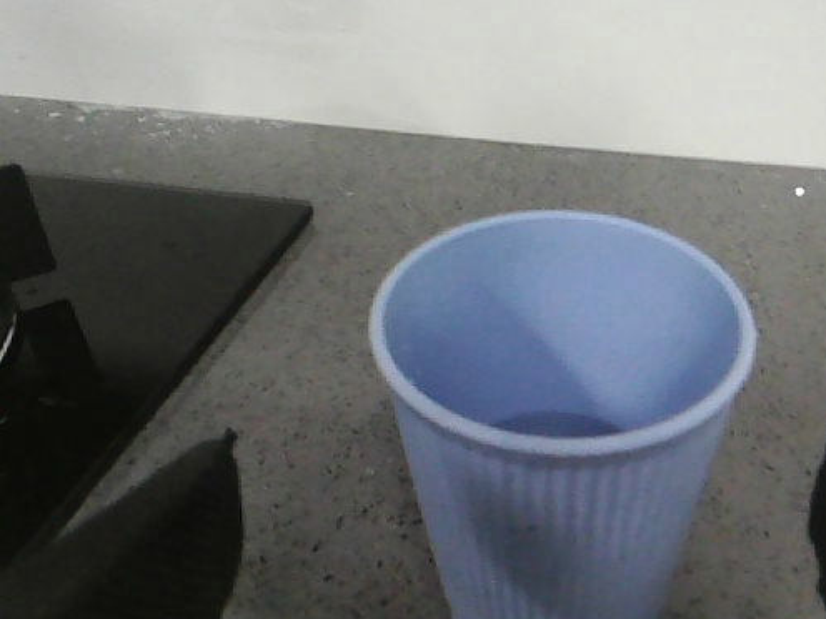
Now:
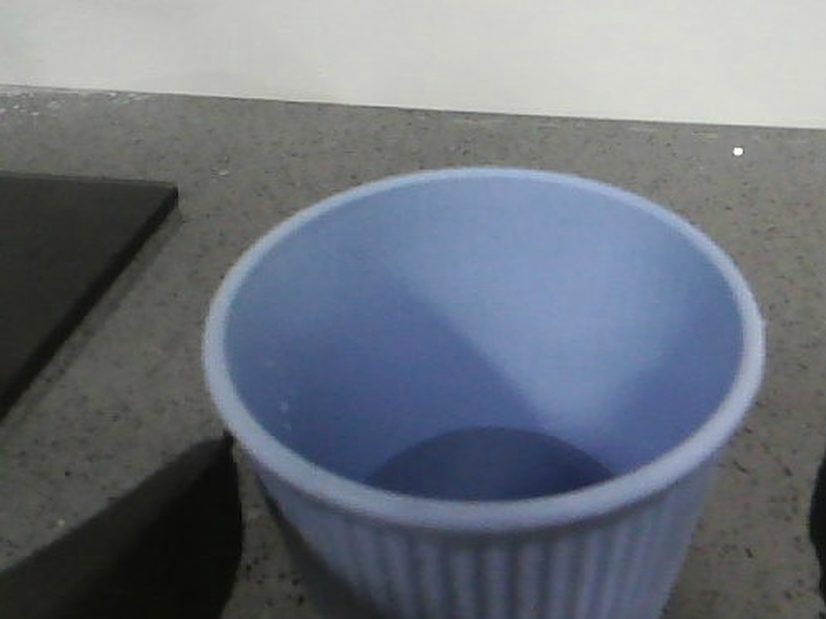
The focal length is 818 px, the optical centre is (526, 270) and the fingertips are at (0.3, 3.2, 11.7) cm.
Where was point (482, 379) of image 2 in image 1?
[555, 373]
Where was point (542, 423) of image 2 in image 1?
[596, 409]
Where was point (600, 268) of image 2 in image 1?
[645, 292]
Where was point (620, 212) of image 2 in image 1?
[662, 250]
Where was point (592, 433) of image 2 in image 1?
[635, 419]
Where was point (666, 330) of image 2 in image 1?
[691, 340]
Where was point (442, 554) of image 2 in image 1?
[525, 473]
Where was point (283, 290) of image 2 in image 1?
[413, 295]
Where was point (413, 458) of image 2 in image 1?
[507, 424]
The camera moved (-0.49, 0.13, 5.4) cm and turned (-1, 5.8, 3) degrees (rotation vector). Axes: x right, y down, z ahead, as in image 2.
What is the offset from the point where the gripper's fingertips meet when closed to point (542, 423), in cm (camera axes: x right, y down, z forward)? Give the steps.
In image 1: (596, 409)
Lens distortion: small
Corrected for the turn = (596, 409) rotated by (1, -5.8, -3) degrees = (520, 392)
Disparity in y = 392 − 423 = -31 px
Pixels from centre = 392 − 270 = 122 px
Depth = (focal length × move down − pixels from centre × move ahead) ÷ disparity = (818 × 0.13 − 122 × 5.4) ÷ (-31) = (106.34 − 658.8) ÷ (-31) = -552.46 ÷ (-31) = 17.8 cm
Right of the camera = (x − centre x) × depth ÷ focal length = (542 − 526) × 17.8 ÷ 818 = 0.3 cm
Down from the camera = (y − centre y) × depth ÷ focal length = (423 − 270) × 17.8 ÷ 818 = 3.3 cm
Offset = (right, down, depth) − fingertips = (0.3, 3.3, 17.8) − (0.3, 3.2, 11.7) = (0.0, 0.1, 6.1) cm
If I closed now, would that point be between the fingertips? no
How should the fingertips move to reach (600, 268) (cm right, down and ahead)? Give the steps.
In image 1: (645, 292)
Lens distortion: small
Corrected for the turn = (645, 292) rotated by (1, -5.8, -3) degrees = (562, 274)
Disparity in x = 562 − 600 = -38 px
Pixels from centre = 562 − 526 = 36 px
Depth = (focal length × move right − pixels from centre × move ahead) ÷ disparity = (818 × (-0.49) − 36 × 5.4) ÷ (-38) = (-400.82 − 194.4) ÷ (-38) = -595.22 ÷ (-38) = 15.7 cm
Right of the camera = (x − centre x) × depth ÷ focal length = (600 − 526) × 15.7 ÷ 818 = 1.4 cm
Down from the camera = (y − centre y) × depth ÷ focal length = (268 − 270) × 15.7 ÷ 818 = 0.0 cm
Offset = (right, down, depth) − fingertips = (1.4, 0.0, 15.7) − (0.3, 3.2, 11.7) = (1.1, -3.2, 4.0) cm
If I closed now, would that point be between the fingertips? no
